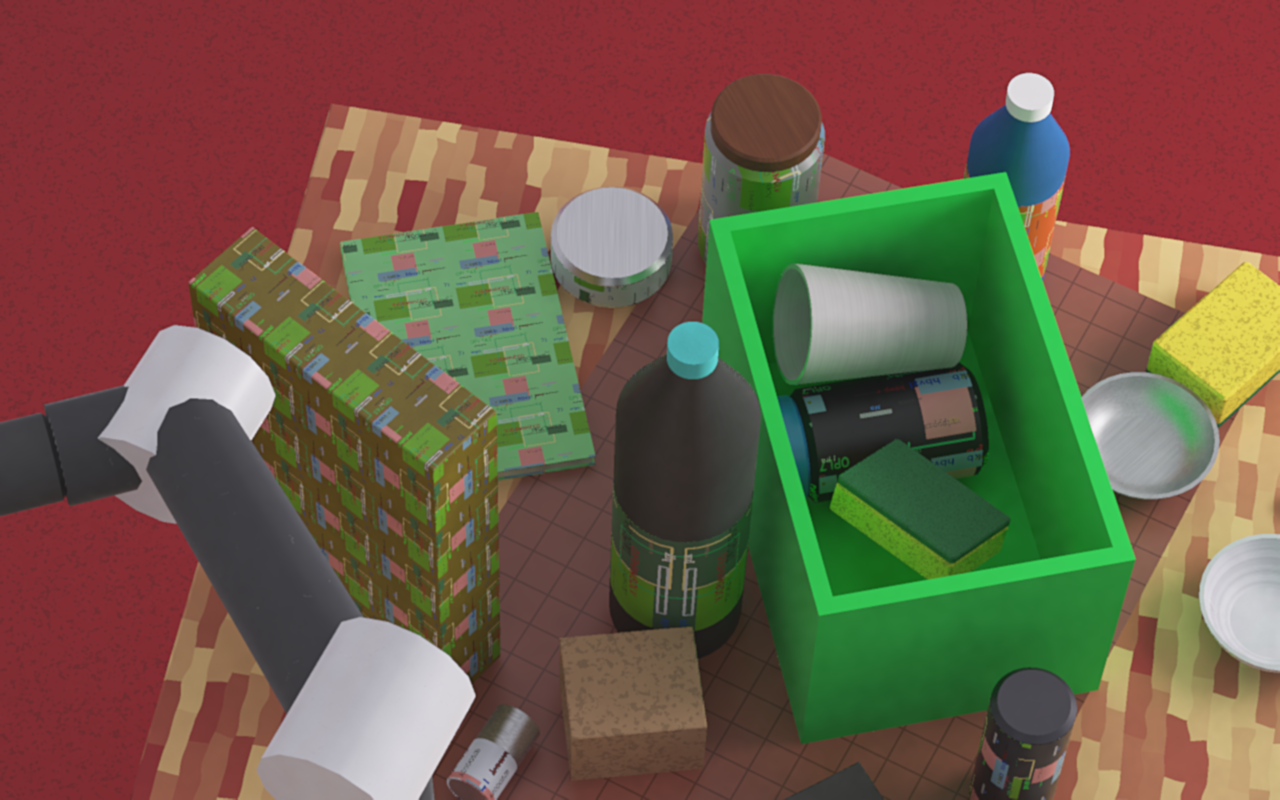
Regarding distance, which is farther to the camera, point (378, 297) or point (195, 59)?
point (195, 59)

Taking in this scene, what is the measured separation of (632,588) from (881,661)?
0.168m

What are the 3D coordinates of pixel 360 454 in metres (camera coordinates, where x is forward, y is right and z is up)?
(2.089, -0.166, -0.032)

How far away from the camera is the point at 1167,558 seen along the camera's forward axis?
2.357 m

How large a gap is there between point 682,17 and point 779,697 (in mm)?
1634

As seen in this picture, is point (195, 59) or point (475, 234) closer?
point (475, 234)

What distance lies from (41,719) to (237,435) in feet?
4.894

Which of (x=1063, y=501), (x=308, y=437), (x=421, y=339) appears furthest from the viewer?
(x=421, y=339)

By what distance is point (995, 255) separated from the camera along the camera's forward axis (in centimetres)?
233.5

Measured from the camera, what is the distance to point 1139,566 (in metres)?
2.353

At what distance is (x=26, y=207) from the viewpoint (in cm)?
365.0

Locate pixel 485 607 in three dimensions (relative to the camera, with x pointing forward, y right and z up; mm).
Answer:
(2228, -98, -131)

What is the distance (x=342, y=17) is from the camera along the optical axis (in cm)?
379.7

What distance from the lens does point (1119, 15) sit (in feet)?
12.550

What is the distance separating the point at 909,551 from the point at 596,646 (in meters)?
0.209

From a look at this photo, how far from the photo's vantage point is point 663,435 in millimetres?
2099

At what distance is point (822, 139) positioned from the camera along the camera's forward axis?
2373 mm

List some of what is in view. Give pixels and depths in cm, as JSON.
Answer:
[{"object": "book", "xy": [484, 328], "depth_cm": 242.9}, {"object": "jar", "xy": [883, 417], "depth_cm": 231.8}]
